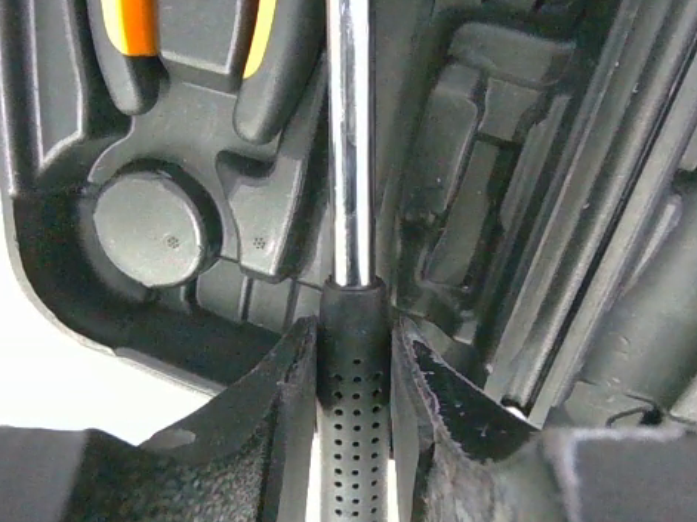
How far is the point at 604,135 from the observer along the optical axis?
117 millimetres

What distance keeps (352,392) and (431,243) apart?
0.042 meters

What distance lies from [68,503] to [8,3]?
14.4cm

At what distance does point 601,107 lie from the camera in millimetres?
116

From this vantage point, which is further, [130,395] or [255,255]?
[130,395]

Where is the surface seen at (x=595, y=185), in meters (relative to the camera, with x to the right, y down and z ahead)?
(0.053, -0.016, 0.123)

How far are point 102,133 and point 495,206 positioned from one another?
10.4 centimetres

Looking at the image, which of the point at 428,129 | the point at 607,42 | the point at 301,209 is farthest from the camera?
the point at 301,209

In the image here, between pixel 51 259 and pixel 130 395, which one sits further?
pixel 130 395

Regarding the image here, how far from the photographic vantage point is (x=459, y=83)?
5.03 inches

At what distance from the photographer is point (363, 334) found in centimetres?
13.1

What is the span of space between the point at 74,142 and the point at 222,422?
0.343ft

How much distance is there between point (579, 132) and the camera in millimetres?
119

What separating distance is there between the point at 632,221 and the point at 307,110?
0.080 meters

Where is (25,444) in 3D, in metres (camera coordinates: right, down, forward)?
(-0.019, 0.011, 0.034)

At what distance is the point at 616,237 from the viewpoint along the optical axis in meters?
0.127

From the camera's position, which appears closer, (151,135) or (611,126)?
(611,126)

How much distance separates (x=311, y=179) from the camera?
15.3 centimetres

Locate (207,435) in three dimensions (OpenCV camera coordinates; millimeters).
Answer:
(-18, 23, 75)

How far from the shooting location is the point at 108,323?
0.584ft

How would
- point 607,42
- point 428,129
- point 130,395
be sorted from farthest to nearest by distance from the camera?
point 130,395, point 428,129, point 607,42

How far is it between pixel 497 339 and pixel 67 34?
0.423 ft

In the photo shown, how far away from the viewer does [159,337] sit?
17.8cm
